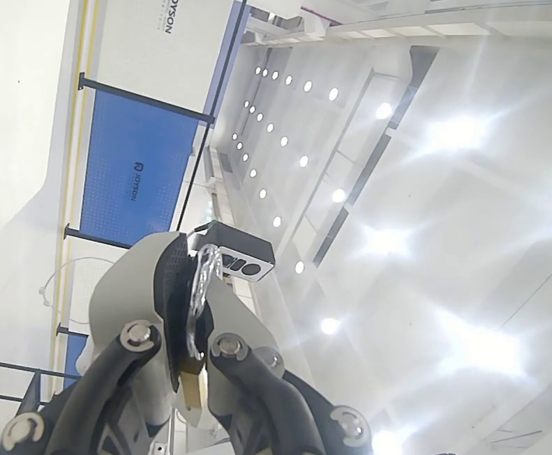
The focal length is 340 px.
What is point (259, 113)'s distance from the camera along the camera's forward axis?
936.8 cm

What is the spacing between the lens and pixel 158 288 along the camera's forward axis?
0.096m

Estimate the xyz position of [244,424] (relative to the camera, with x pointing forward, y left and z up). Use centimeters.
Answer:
(8.1, 0.7, -5.1)

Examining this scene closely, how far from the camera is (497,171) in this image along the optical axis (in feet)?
17.093

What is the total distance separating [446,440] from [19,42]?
243.79 inches

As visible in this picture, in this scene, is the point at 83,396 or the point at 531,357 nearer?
the point at 83,396

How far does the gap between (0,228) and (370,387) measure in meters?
5.924

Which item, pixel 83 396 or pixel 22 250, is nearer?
pixel 83 396

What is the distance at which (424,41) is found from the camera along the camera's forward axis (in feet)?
20.123

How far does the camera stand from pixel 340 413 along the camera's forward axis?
0.265ft

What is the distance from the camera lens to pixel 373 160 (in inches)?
265.90

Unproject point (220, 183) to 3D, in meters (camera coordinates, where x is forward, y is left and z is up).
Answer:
(9.108, 1.472, 1.191)

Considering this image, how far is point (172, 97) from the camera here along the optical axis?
2.760m

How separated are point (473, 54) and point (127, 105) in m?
5.267

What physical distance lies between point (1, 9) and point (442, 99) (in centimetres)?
651.0

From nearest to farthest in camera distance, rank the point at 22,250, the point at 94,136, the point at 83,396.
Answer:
the point at 83,396 → the point at 22,250 → the point at 94,136

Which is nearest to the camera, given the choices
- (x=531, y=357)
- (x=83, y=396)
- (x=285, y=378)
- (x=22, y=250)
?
(x=83, y=396)

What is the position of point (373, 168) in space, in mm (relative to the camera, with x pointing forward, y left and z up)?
(6753, -1731, 1050)

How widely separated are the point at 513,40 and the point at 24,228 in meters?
6.464

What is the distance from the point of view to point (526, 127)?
16.688 feet

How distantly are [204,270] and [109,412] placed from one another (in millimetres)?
55

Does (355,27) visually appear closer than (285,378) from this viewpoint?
No

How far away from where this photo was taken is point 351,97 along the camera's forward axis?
725.3 cm
